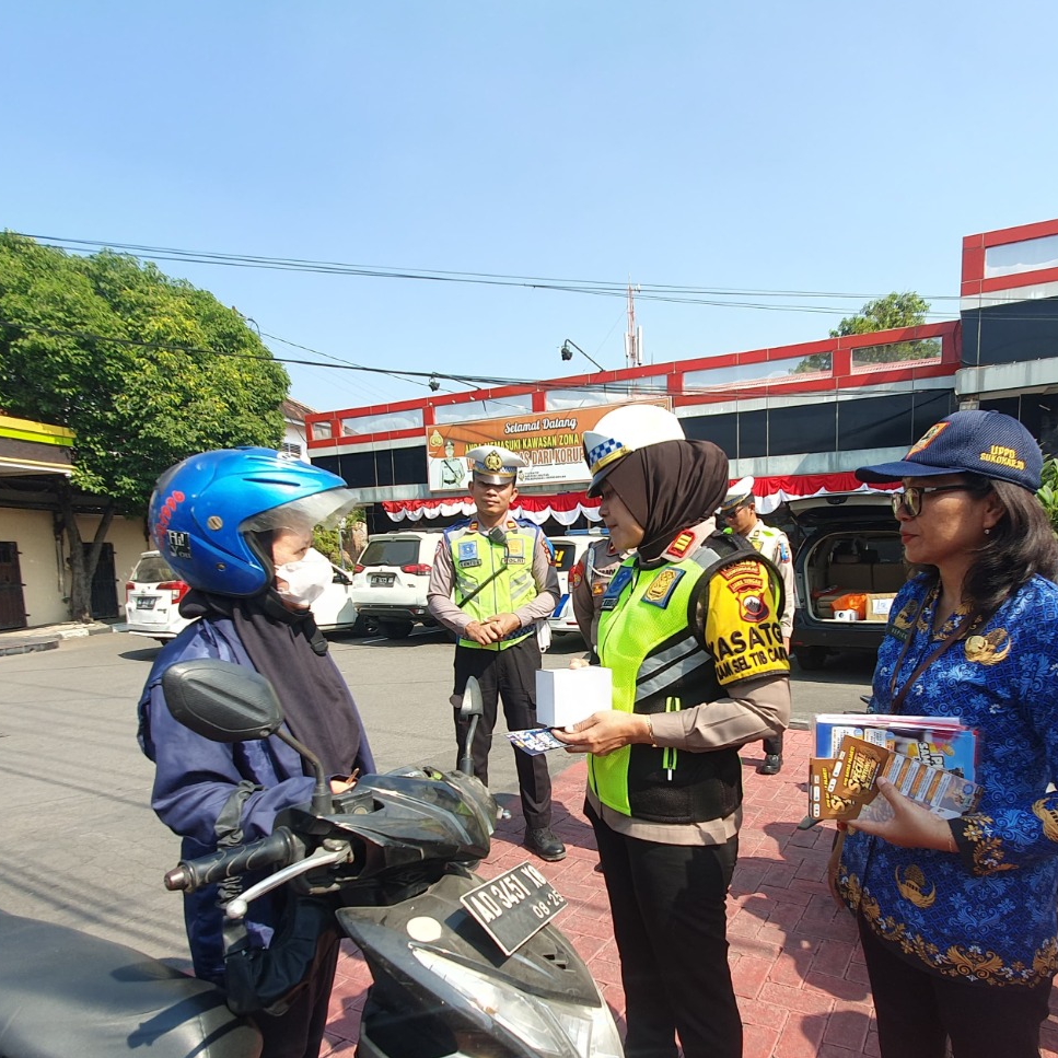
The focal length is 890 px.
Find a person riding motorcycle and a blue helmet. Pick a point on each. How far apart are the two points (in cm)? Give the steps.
Person riding motorcycle: pixel (255, 780), depth ~ 149.2 cm
Blue helmet: pixel (237, 513), depth ~ 149.9 cm
Difference across the image ~ 44.9 cm
Depth difference = 149.9 - 149.2 = 0.7 cm
Total distance = sqrt(difference across the image**2 + depth difference**2) = sqrt(44.9**2 + 0.7**2) = 44.9 cm
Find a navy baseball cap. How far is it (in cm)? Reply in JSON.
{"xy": [967, 451], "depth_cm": 138.2}
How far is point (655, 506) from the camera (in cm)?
171.4
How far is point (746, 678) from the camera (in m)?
1.64
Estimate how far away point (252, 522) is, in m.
1.52
